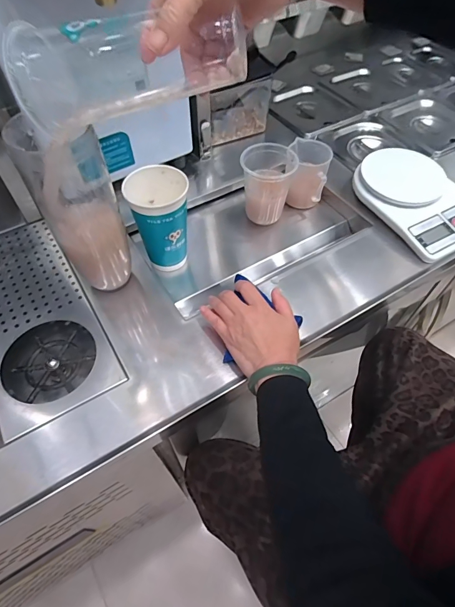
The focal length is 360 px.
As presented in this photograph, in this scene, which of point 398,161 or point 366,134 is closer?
point 398,161

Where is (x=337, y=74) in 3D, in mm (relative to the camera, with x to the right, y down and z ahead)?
(252, -513, 857)

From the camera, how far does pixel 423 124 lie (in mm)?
763

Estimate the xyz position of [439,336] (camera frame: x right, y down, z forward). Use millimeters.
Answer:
(766, 130, 1308)

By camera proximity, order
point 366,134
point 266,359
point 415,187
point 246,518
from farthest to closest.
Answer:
point 366,134 → point 415,187 → point 246,518 → point 266,359

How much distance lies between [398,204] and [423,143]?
0.25 m

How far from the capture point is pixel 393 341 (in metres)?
0.65

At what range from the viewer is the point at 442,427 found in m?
0.49

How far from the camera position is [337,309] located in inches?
43.88

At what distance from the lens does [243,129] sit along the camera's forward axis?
72.8 cm

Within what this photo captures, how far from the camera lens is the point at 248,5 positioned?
290mm

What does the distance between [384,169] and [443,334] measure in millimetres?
935

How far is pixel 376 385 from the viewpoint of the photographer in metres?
0.62

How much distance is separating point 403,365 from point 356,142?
442mm

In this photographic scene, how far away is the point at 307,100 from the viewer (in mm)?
806

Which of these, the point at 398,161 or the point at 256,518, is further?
the point at 398,161

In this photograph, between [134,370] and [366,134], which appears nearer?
[134,370]

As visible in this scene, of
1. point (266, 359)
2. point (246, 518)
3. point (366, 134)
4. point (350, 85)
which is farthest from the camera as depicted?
point (350, 85)

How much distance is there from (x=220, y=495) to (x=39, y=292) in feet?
1.26

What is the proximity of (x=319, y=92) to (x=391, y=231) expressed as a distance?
42.5 cm

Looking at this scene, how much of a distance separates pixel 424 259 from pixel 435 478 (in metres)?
0.31

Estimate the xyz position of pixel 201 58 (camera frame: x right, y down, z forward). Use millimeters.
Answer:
(-23, -217, 338)

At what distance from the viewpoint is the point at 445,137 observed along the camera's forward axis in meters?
0.74
